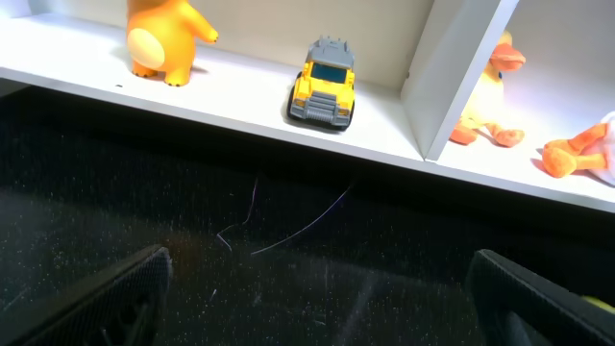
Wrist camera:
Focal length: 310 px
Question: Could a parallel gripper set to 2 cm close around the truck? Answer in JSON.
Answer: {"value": false}

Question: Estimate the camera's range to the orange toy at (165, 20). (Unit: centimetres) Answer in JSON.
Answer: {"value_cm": 28.6}

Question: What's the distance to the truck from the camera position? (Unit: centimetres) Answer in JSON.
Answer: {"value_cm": 27.0}

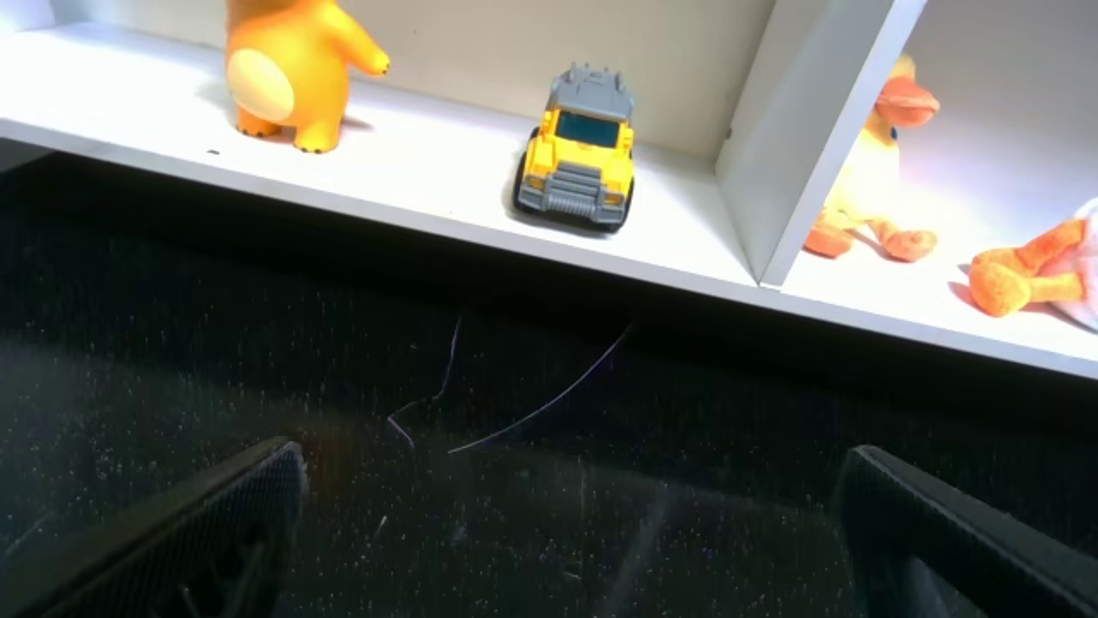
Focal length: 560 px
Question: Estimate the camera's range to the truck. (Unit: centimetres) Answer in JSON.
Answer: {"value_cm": 26.9}

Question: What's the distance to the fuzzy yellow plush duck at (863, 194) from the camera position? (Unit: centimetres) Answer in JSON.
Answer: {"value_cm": 33.6}

